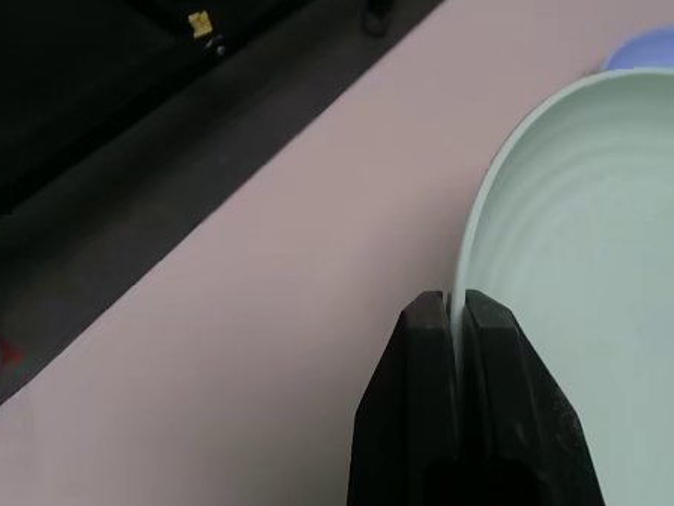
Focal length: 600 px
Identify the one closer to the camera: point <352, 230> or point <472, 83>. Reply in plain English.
Point <352, 230> is closest.

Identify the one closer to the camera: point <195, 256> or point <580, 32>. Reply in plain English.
Point <195, 256> is closest.

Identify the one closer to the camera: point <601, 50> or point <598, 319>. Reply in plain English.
Point <598, 319> is closest.

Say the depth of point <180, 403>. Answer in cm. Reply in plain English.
Estimated at 21.5 cm.

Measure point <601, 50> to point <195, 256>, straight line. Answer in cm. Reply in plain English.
Approximately 28.0 cm.

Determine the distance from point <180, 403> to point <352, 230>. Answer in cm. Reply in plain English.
I'd say 10.0 cm.

